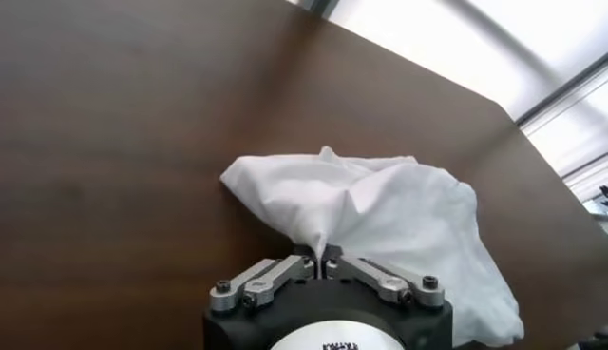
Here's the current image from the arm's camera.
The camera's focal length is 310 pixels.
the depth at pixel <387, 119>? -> 46.6 cm
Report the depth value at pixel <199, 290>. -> 19.7 cm
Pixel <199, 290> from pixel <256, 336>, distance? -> 7.9 cm
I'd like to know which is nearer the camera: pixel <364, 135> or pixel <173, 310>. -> Pixel <173, 310>
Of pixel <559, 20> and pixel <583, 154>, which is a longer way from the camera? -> Pixel <583, 154>
